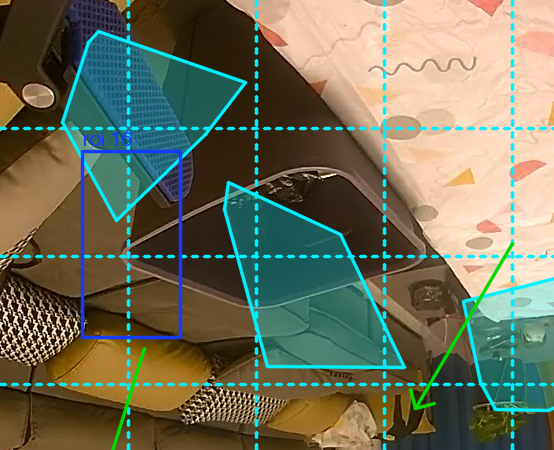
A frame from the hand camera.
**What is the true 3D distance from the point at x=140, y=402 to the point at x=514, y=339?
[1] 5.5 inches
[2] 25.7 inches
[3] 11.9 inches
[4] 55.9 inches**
4

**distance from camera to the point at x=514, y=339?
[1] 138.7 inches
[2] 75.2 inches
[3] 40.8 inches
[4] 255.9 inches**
3

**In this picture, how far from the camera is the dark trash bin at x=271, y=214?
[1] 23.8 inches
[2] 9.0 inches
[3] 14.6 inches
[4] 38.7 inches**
1

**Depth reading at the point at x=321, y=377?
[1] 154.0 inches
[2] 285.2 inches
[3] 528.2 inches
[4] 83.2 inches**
4

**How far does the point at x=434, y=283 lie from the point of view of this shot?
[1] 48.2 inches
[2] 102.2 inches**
1

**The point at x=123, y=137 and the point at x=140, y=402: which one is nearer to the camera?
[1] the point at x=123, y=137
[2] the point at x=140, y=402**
1

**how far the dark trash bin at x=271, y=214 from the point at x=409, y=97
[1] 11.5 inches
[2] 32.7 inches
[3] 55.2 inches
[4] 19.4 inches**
1

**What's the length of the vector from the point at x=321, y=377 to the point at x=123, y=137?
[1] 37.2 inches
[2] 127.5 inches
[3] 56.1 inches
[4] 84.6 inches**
4

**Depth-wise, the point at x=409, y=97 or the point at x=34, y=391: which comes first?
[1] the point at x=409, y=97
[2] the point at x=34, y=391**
1

